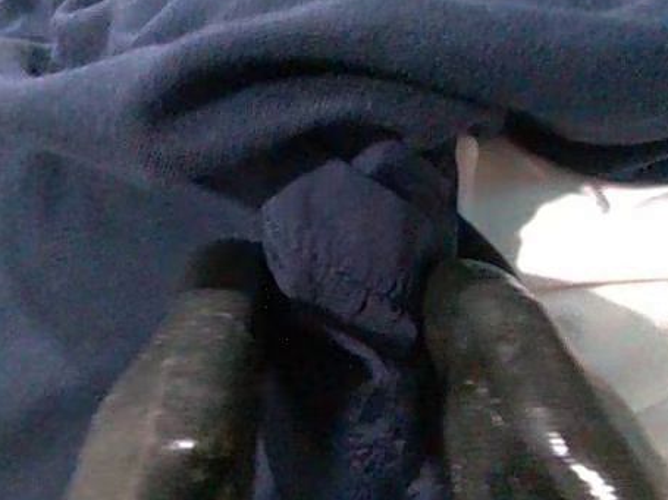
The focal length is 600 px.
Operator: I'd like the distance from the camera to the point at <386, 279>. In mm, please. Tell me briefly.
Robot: 84mm or so.
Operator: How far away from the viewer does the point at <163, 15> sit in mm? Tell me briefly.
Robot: 98mm.
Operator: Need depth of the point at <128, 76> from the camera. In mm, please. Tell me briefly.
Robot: The camera is 83mm from the point at <128, 76>.
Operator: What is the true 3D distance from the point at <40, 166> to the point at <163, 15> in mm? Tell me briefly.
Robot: Around 49mm, point to point.
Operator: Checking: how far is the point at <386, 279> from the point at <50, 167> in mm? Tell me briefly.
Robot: 82mm
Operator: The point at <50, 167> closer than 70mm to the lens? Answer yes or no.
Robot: no
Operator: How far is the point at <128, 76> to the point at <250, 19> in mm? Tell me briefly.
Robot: About 19mm.
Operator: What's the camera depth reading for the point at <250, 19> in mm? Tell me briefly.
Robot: The depth is 80mm.
